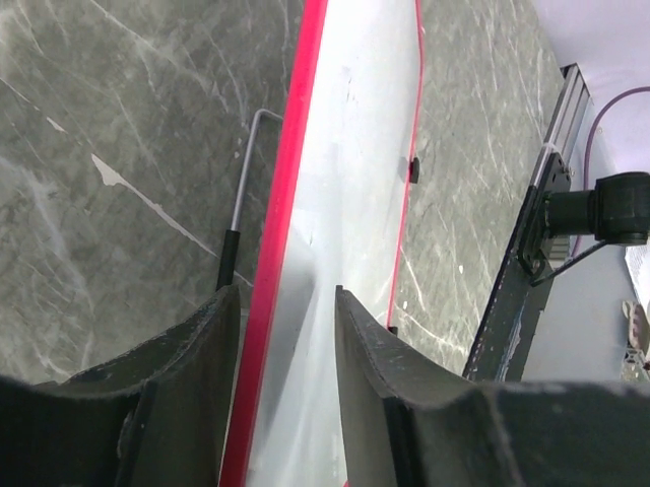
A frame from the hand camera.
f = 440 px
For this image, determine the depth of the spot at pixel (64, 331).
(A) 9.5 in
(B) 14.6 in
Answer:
(A)
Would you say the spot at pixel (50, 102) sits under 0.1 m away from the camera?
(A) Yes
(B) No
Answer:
(B)
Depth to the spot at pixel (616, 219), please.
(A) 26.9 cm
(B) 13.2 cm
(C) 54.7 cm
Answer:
(C)
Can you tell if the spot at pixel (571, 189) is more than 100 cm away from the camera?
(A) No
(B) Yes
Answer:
(A)
